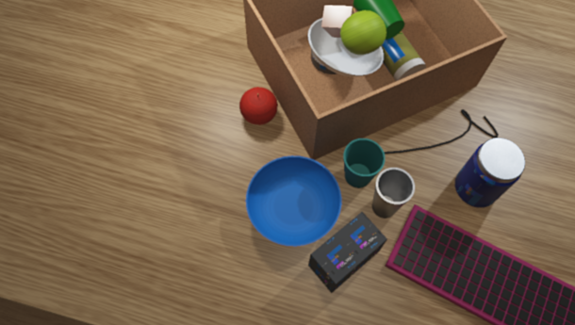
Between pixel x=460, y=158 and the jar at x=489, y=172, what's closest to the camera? The jar at x=489, y=172 is nearer the lens.
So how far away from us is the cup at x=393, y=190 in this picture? About 37.5 in from the camera.
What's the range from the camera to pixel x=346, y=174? Estimated at 37.8 in.
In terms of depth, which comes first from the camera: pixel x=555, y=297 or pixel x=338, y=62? I'd say pixel x=555, y=297.
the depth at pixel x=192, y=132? Its depth is about 40.7 in.
